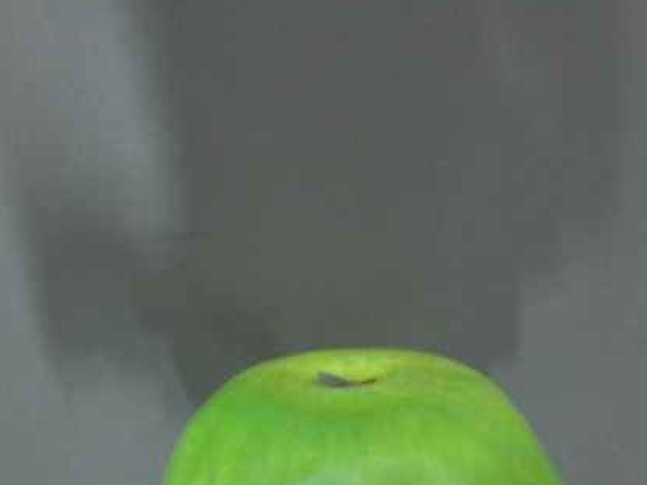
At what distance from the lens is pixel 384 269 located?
0.184 m

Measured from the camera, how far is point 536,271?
189 millimetres

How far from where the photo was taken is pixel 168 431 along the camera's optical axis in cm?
18.8

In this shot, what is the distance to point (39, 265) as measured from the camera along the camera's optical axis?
17.3 centimetres

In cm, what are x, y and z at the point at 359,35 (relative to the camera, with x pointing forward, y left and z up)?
(16.8, -0.8, 4.8)

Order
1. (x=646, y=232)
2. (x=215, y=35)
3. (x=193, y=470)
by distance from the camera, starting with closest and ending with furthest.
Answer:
(x=193, y=470)
(x=215, y=35)
(x=646, y=232)

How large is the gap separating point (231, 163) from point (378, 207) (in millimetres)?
37

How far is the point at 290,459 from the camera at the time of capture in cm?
13.3

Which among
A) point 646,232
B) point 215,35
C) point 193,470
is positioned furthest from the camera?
point 646,232

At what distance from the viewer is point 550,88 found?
177 millimetres

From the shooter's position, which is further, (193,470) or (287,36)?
(287,36)

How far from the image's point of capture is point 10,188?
0.167 m

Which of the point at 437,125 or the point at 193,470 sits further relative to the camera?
the point at 437,125

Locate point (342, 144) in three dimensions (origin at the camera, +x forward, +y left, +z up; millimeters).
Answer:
(174, -4, 23)

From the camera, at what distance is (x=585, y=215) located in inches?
7.33

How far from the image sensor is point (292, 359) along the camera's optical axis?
0.174 meters

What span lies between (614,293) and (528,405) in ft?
0.124

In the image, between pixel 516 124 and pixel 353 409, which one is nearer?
pixel 353 409

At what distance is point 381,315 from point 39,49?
103mm

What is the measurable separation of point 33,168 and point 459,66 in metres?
0.102

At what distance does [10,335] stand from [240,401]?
6.6cm

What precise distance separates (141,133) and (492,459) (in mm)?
104

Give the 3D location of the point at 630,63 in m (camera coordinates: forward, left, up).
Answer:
(0.177, -0.073, 0.043)
